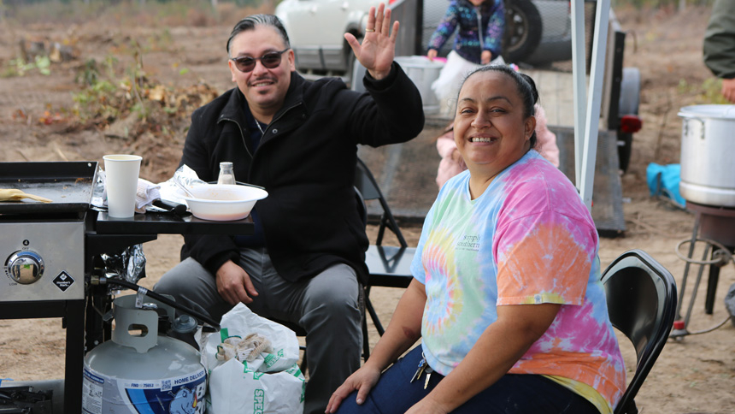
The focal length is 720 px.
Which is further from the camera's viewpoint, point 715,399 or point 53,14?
point 53,14

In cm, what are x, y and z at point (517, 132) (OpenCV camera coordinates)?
(40, -20, 195)

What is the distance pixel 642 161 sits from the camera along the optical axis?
8.28 metres

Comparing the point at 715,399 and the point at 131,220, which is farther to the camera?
the point at 715,399

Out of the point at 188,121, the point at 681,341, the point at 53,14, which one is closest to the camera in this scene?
the point at 681,341

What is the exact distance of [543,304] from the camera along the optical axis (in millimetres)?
1720

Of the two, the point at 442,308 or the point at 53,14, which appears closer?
the point at 442,308

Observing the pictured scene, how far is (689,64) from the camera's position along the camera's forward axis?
14.6 meters

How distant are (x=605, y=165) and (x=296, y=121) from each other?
13.9ft

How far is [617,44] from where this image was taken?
644 cm

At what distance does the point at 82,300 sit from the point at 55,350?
1.99 metres

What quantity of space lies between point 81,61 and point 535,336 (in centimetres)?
1127

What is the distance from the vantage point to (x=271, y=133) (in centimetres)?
285

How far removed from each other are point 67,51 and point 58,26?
20.9 ft

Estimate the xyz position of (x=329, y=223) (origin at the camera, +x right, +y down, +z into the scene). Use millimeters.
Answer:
(-149, 65, 2830)

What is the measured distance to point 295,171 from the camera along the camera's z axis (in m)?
2.85

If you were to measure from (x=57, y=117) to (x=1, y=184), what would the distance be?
6.08 meters

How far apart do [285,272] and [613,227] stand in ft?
12.6

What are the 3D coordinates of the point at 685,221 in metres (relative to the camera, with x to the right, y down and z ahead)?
(2.80, 0.13, 6.39)

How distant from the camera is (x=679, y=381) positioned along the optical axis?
3.59 meters

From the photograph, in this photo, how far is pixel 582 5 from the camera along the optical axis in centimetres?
294

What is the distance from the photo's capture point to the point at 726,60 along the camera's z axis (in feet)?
13.9

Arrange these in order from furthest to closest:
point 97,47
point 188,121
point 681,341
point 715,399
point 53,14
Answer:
1. point 53,14
2. point 97,47
3. point 188,121
4. point 681,341
5. point 715,399
